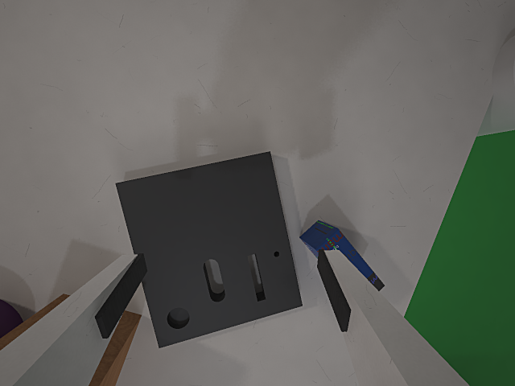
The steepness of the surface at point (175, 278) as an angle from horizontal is 0 deg.
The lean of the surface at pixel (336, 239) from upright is 90 deg.
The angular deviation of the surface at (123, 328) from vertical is 0 deg.
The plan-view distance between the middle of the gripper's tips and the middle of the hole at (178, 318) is 7.8 cm.
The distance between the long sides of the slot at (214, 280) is 1.2 cm.
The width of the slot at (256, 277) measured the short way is 0.7 cm.
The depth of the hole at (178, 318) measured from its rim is 0.6 cm.
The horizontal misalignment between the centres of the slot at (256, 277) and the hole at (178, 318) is 6.6 cm.
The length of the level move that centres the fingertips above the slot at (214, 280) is 4.2 cm.
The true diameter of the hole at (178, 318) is 1.7 cm.
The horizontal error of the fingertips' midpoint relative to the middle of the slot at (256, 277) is 4.6 cm.
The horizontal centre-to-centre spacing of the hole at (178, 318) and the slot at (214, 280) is 3.8 cm.
